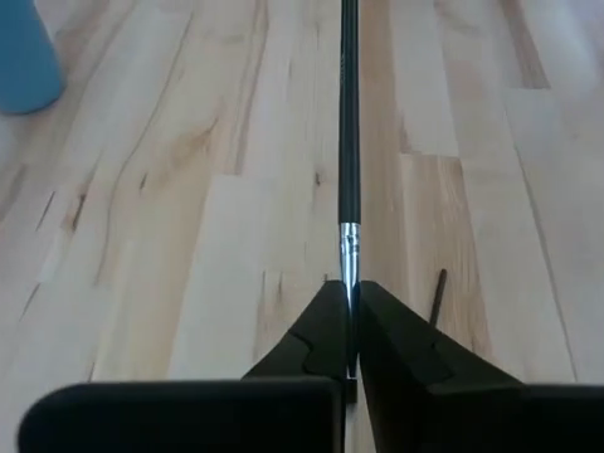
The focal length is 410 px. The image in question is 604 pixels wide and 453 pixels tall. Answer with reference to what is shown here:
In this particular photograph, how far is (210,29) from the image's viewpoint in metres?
0.367

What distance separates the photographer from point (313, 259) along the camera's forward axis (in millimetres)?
250

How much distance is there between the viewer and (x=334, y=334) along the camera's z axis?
73 millimetres

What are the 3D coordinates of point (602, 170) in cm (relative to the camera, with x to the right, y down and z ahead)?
(21.9, -4.1, 28.4)

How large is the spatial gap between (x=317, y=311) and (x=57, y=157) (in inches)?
10.96

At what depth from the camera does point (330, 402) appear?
1.35 inches

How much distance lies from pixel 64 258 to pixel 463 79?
1.056ft

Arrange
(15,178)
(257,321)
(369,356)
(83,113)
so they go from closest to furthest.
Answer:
1. (369,356)
2. (257,321)
3. (15,178)
4. (83,113)

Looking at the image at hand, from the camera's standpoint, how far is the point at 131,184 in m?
0.280

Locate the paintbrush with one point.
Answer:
(346,140)

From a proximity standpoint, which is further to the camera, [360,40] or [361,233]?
[360,40]

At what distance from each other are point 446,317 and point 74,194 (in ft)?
0.814

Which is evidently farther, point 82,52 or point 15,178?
point 82,52

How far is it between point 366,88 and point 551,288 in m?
0.199

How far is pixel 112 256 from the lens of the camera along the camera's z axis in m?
0.252

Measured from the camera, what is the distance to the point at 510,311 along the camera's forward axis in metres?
0.231

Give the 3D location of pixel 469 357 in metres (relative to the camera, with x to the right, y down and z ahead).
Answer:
(0.027, 0.021, 0.065)

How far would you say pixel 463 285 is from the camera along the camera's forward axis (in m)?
0.240
